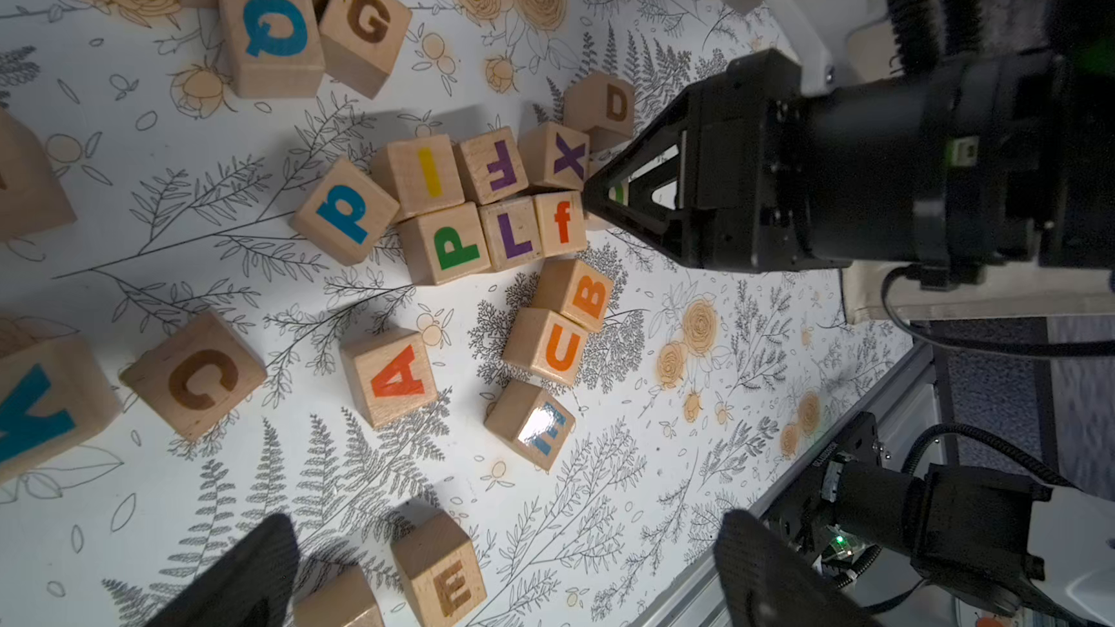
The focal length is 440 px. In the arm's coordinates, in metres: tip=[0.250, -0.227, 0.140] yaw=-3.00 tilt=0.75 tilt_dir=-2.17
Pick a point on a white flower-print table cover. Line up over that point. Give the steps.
White flower-print table cover: at (20, 575)
Where the gripper would land: (376, 430)
Offset right in the image ≈ -0.107 m
Offset up in the image ≈ -0.035 m
Image right, in the arm's axes = (cos(yaw), sin(yaw)) = (cos(-3.00), sin(-3.00)) = (-0.990, -0.141)
Image up, in the arm's axes = (-sin(yaw), cos(yaw)) = (0.141, -0.990)
Move = offset right × image right + offset up × image up = -0.107 × (-0.990, -0.141) + (-0.035) × (0.141, -0.990) = (0.101, 0.050) m
Goal = tip + move = (0.250, -0.227) + (0.101, 0.050) = (0.351, -0.177) m
Length of the move = √(0.101² + 0.050²) = 0.113 m
Already lined up (within 0.02 m)? 0.113 ≥ 0.02, so no
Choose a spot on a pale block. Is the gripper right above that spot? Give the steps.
Pale block: at (11, 413)
Where the gripper would land: (376, 430)
Offset right in the image ≈ -0.102 m
Offset up in the image ≈ 0.019 m
Image right, in the arm's axes = (cos(yaw), sin(yaw)) = (cos(-3.00), sin(-3.00)) = (-0.990, -0.141)
Image up, in the arm's axes = (-sin(yaw), cos(yaw)) = (0.141, -0.990)
Move = offset right × image right + offset up × image up = -0.102 × (-0.990, -0.141) + 0.019 × (0.141, -0.990) = (0.104, -0.004) m
Goal = tip + move = (0.250, -0.227) + (0.104, -0.004) = (0.354, -0.231) m
Length of the move = √(0.104² + (-0.004)²) = 0.104 m
Lined up (within 0.02 m)? 0.104 ≥ 0.02, so no
